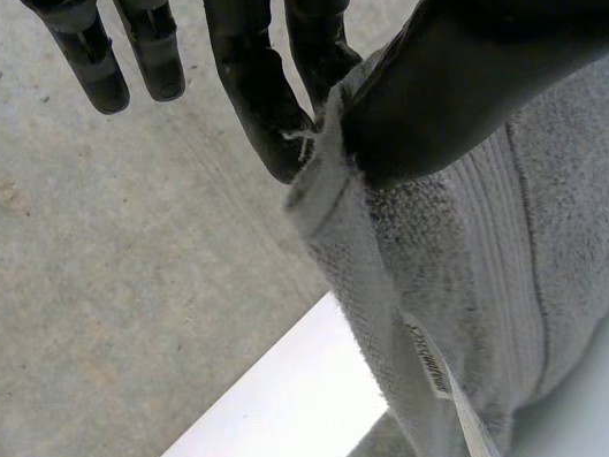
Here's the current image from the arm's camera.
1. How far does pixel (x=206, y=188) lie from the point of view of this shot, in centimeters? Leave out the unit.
70.3
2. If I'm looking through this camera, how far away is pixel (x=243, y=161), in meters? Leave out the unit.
0.734
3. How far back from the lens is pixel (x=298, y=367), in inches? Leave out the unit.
23.6
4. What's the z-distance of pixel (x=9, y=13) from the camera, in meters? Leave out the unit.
0.604
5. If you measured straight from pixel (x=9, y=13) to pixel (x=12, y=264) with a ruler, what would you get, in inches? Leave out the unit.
13.4
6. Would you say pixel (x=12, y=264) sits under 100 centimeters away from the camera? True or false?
True
